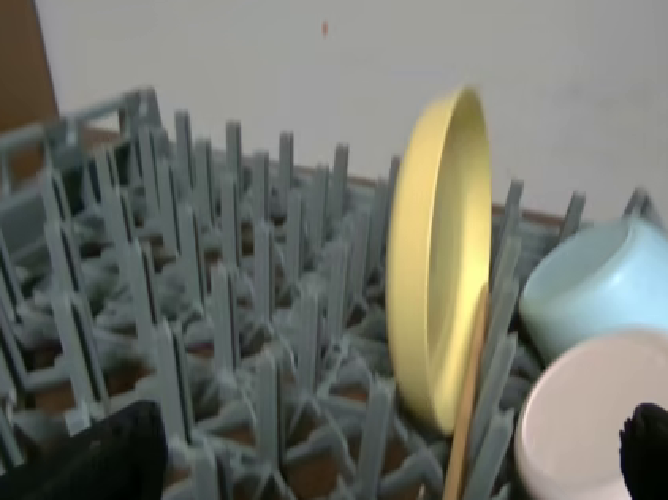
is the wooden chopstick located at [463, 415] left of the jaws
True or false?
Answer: False.
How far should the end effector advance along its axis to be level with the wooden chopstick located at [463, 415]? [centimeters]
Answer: ~13.5 centimeters.
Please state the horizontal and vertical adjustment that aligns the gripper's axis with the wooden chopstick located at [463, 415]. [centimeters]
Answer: Right 3.7 centimeters and down 12.6 centimeters.
